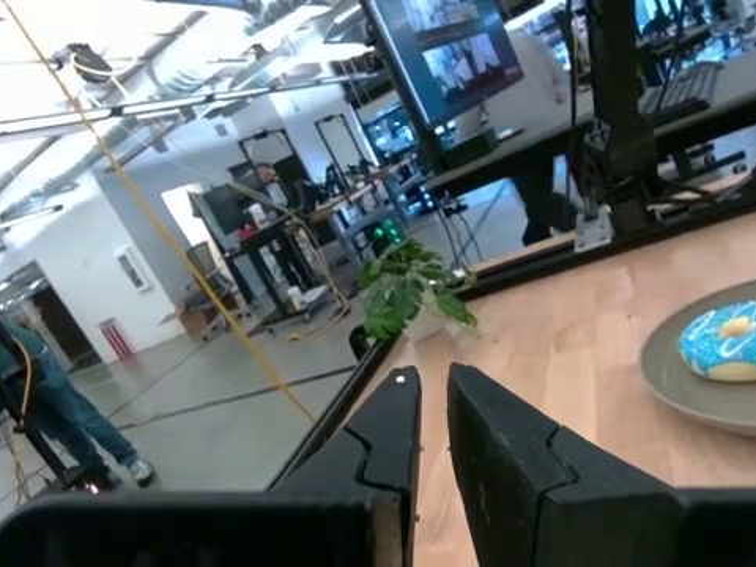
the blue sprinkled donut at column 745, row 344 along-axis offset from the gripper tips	23.3 cm
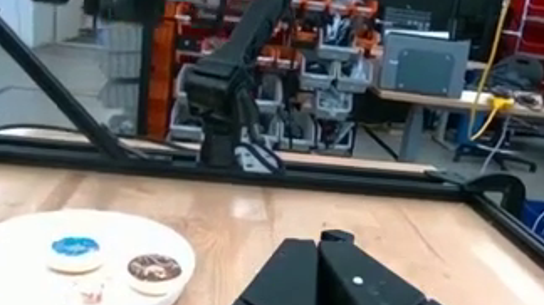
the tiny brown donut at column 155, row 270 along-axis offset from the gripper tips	30.5 cm
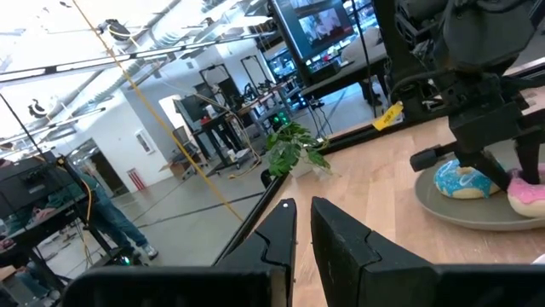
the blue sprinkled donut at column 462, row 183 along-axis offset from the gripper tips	23.4 cm
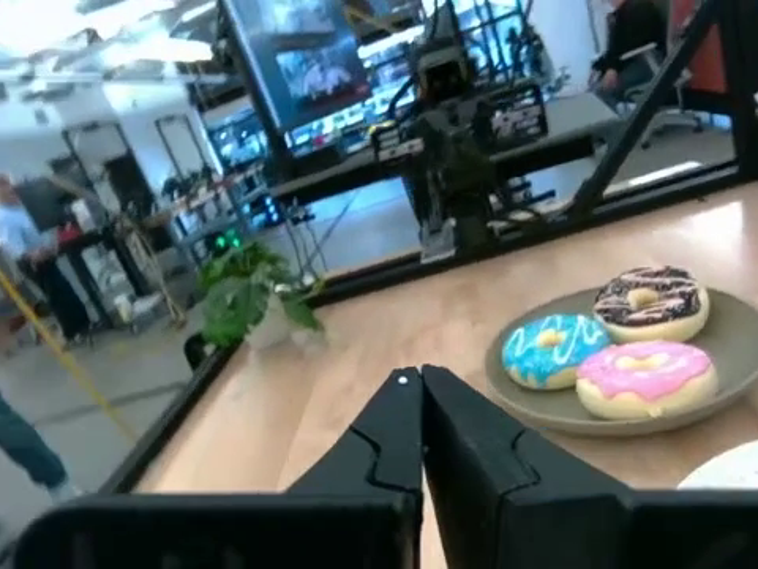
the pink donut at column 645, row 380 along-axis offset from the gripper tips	18.1 cm
